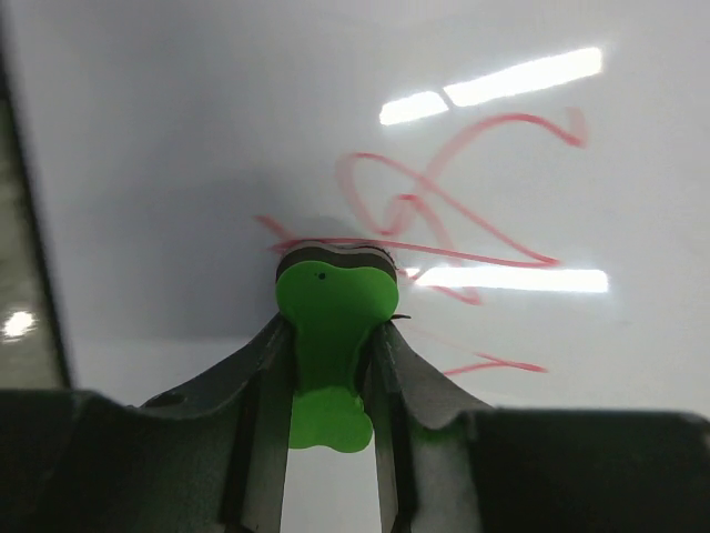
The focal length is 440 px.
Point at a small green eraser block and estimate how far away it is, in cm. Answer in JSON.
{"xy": [333, 305], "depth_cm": 12.5}
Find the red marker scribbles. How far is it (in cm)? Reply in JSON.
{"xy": [426, 181], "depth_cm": 13.1}
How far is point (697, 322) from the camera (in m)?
0.157
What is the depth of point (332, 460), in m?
0.172
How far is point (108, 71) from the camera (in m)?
0.124
